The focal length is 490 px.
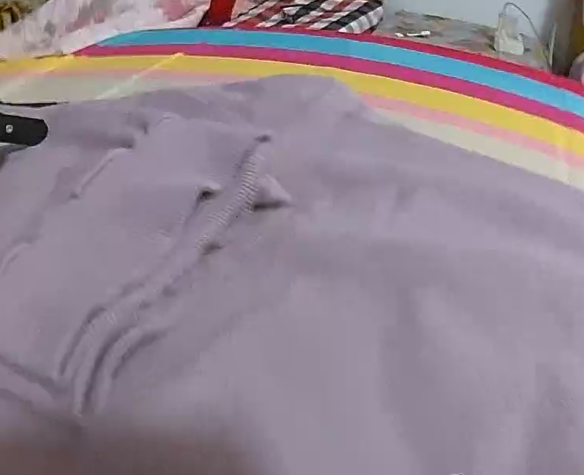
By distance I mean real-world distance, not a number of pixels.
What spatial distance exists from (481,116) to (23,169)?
1.000 ft

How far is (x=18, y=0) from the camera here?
194.1 centimetres

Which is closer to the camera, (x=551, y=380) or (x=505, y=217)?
(x=551, y=380)

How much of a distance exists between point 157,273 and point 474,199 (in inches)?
6.11

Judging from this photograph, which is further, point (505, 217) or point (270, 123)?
point (270, 123)

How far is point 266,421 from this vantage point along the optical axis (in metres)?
0.14

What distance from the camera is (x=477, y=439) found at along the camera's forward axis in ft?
0.43

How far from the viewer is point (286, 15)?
1298 millimetres

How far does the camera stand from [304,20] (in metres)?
1.26

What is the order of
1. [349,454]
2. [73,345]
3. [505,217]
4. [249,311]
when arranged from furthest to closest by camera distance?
1. [505,217]
2. [249,311]
3. [73,345]
4. [349,454]

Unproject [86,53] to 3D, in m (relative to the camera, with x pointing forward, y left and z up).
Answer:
(0.556, 0.251, 0.250)

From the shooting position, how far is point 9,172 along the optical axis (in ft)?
0.82

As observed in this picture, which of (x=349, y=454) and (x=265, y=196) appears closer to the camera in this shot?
(x=349, y=454)

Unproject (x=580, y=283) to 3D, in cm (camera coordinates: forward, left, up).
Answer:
(18.8, -12.7, -1.3)

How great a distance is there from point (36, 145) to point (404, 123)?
0.778 feet

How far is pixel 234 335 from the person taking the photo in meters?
0.17

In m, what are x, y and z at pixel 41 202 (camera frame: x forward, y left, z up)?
(0.220, 0.122, 0.023)

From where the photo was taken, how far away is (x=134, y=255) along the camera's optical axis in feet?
0.60

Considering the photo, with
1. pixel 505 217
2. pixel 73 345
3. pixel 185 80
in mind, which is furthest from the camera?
pixel 185 80

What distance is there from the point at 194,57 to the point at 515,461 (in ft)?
1.49

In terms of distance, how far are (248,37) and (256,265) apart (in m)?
0.40

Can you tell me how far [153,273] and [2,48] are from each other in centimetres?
147.5

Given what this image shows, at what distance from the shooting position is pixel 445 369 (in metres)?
0.15
